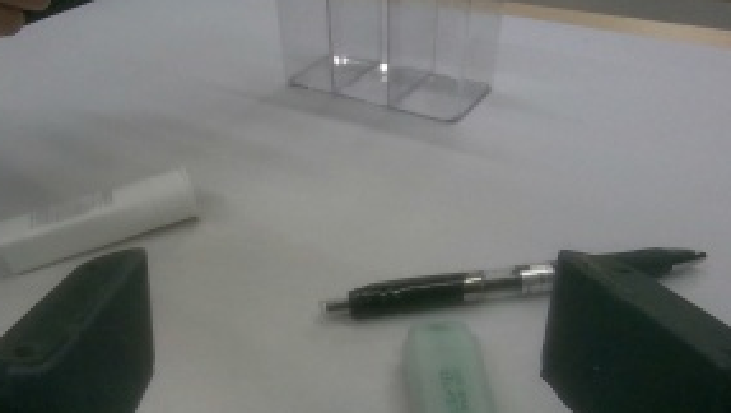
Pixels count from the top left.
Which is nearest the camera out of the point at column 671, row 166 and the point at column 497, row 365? The point at column 497, row 365 is closer to the camera.
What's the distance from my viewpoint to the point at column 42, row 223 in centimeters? The point at column 42, row 223 sits about 23.1 centimetres away.
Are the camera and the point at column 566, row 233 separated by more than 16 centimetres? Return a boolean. true
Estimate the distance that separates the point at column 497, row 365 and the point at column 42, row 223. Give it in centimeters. Looks like 19.9 centimetres.
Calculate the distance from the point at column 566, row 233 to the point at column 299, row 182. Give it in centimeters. Around 13.0 centimetres.
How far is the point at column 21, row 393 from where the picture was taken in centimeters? Roughly 5.7 centimetres from the viewpoint.
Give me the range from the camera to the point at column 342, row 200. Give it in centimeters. I'd estimate 27.7 centimetres.
